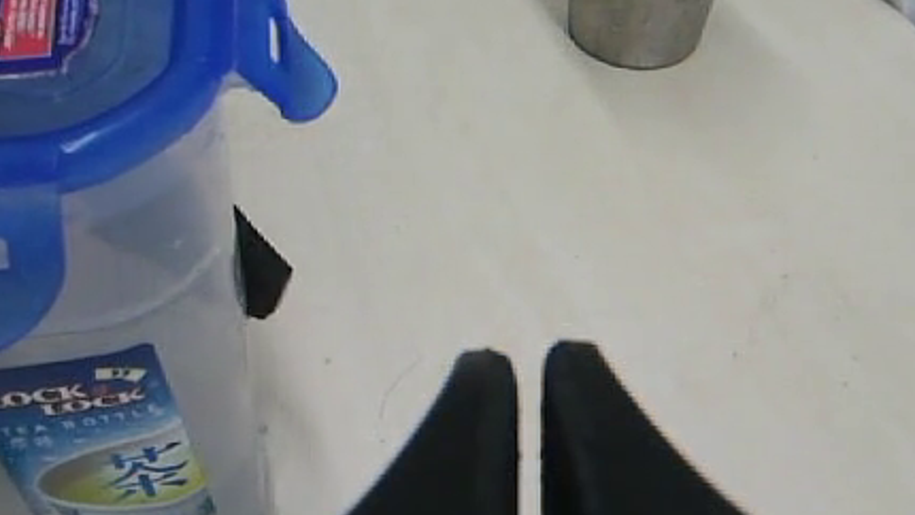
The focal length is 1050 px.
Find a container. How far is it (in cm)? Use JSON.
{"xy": [24, 52], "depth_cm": 18.0}
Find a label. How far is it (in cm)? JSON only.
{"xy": [86, 433], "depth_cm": 22.2}
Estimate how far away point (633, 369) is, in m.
0.354
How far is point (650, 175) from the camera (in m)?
0.421
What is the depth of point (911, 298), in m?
0.383
